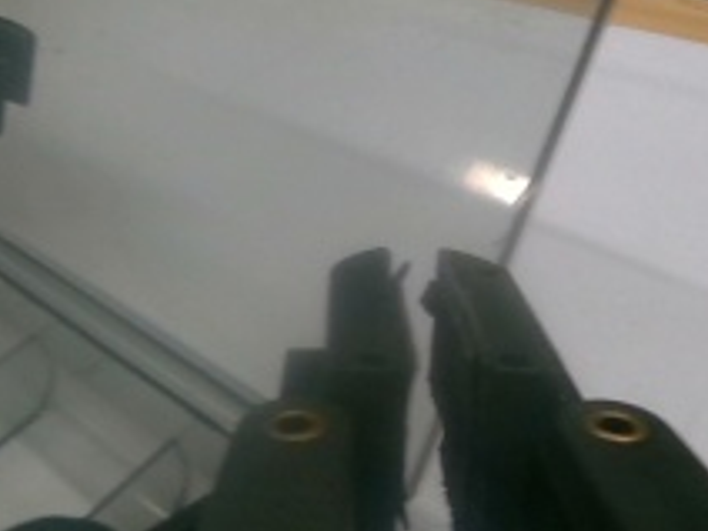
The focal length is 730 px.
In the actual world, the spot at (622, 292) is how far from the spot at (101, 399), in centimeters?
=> Approximately 16.4 cm
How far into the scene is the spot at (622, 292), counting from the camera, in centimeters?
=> Approximately 23.0 cm
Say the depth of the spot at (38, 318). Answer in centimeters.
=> Approximately 24.1 cm
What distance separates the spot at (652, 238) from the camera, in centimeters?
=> Approximately 24.7 cm
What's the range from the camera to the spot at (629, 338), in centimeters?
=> Approximately 21.5 cm
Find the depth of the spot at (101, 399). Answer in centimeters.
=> Approximately 21.3 cm
